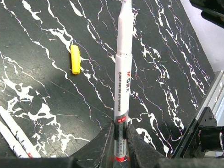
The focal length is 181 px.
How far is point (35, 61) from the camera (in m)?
0.239
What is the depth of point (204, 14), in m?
0.128
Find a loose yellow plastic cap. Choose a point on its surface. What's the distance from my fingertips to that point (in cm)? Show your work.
Where the fingertips would meet: at (120, 128), depth ≈ 14.9 cm
Loose yellow plastic cap: at (75, 59), depth ≈ 26.6 cm
Forward = object depth − fingertip depth = 26.6 − 14.9 = 11.7 cm
Right of the fingertips ≈ -6.8 cm
Down from the fingertips ≈ -8.7 cm
Distance = √(forward² + right² + down²) = √(11.7² + (-6.8)² + (-8.7)²) = 16.1 cm
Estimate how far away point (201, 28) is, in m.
0.549
